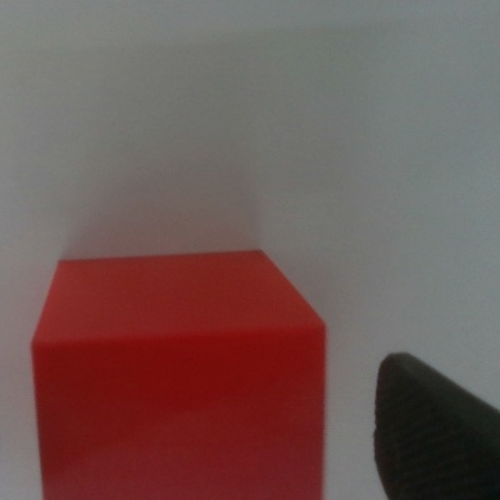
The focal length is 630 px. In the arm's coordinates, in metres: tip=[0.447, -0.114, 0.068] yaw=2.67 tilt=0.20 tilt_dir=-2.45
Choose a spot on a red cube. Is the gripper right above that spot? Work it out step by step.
Red cube: at (181, 372)
Spot straight below the gripper: (196, 404)
Offset right in the picture ≈ -0.004 m
Offset up in the picture ≈ 0.012 m
Picture right, in the arm's axes = (cos(yaw), sin(yaw)) = (cos(2.67), sin(2.67)) = (-0.891, 0.454)
Picture up, in the arm's axes = (-sin(yaw), cos(yaw)) = (-0.454, -0.891)
Move = offset right × picture right + offset up × picture up = -0.004 × (-0.891, 0.454) + 0.012 × (-0.454, -0.891) = (-0.002, -0.013) m
New position = tip + move = (0.447, -0.114) + (-0.002, -0.013) = (0.445, -0.127) m
Distance to move = √((-0.002)² + (-0.013)²) = 0.013 m
Lined up (within 0.02 m)? 0.013 < 0.02, so yes
